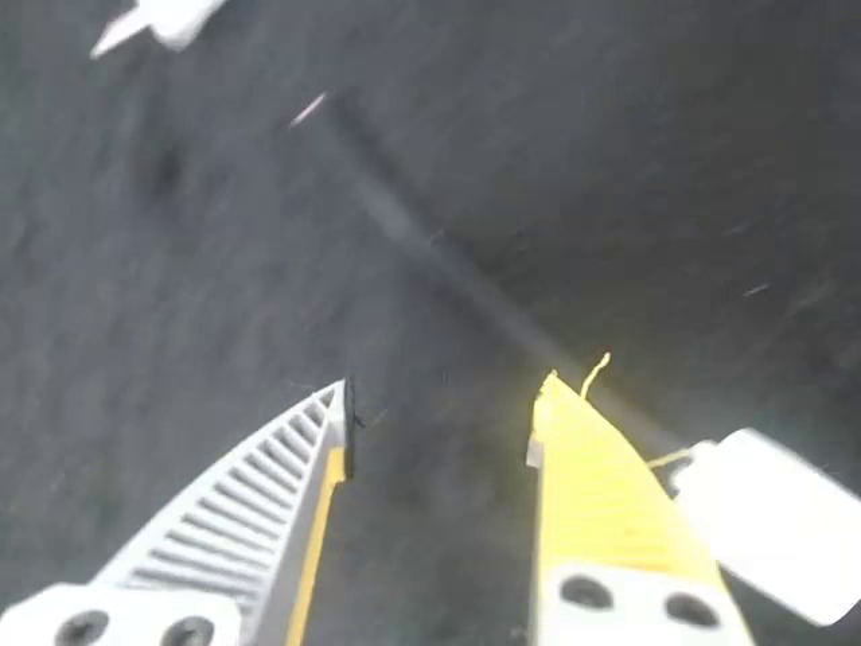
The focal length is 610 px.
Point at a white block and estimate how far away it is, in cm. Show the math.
Pixel: (787, 532)
Edge pixels: (739, 578), (813, 466)
Apparent size = √((813 - 739)² + (578 - 466)²) = 134 px
Physical size ≈ 3.6 cm
Depth = focal length × physical size / apparent size = 610 × 3.6 / 134 = 16.4 cm
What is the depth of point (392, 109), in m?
0.138
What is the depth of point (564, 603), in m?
0.073
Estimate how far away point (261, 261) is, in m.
0.147
